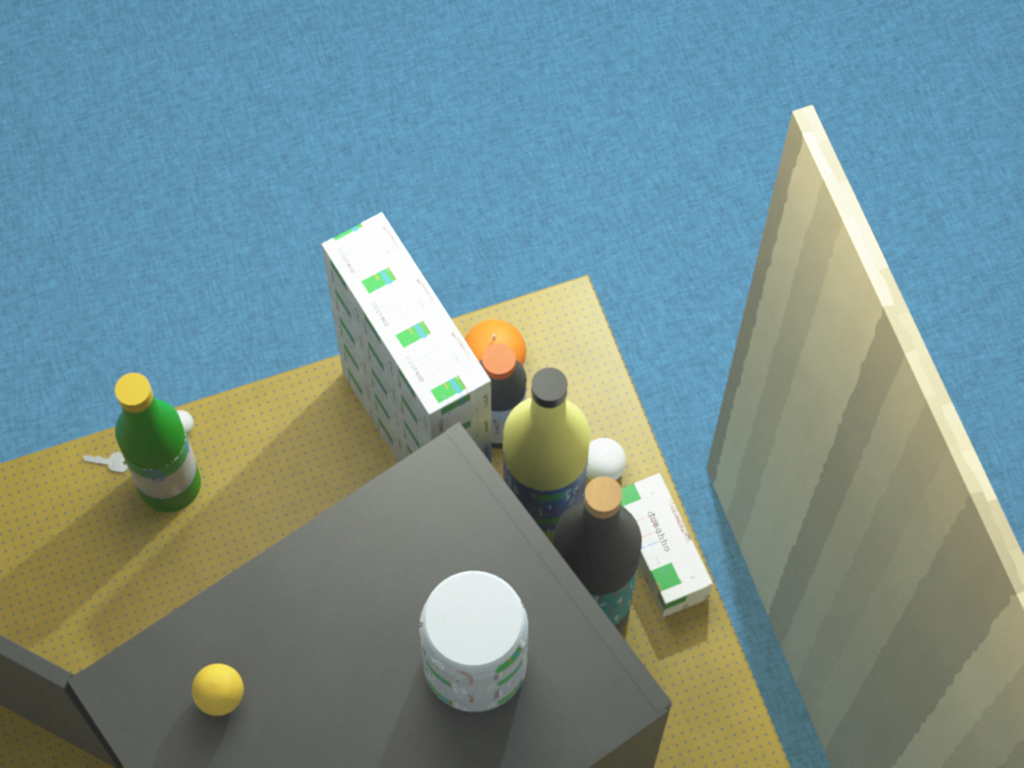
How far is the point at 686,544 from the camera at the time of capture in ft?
6.690

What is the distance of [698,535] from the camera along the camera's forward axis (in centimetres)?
287.1

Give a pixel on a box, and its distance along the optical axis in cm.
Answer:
(402, 343), 185.8 cm

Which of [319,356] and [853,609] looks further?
[319,356]

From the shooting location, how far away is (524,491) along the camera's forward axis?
1.963 meters

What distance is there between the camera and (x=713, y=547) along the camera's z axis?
2865 millimetres

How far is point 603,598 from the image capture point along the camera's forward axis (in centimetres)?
191.8

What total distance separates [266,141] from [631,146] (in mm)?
510

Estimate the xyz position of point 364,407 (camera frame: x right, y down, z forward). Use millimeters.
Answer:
(-142, 23, 2137)

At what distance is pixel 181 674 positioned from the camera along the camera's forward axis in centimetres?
174.4

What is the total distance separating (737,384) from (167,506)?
31.13 inches

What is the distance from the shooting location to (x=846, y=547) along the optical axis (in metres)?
2.354

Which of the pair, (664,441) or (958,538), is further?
(664,441)

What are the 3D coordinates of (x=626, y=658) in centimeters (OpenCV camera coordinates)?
(9.1, 21.7, 175.1)

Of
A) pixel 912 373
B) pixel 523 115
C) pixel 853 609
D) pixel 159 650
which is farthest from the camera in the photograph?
pixel 523 115

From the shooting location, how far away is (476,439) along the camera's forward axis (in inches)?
76.67

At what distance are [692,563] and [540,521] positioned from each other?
0.145m

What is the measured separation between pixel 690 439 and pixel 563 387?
1.122 m
